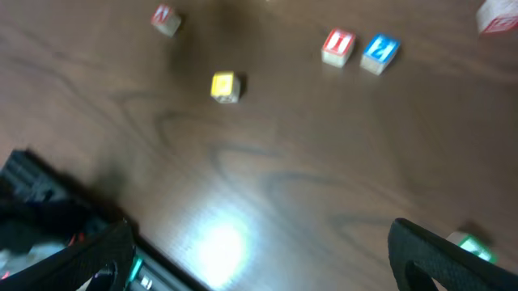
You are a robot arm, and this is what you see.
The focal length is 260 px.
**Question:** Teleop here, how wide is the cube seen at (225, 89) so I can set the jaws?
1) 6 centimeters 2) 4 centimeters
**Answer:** 2)

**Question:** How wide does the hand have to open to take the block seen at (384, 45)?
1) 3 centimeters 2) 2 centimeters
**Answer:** 1)

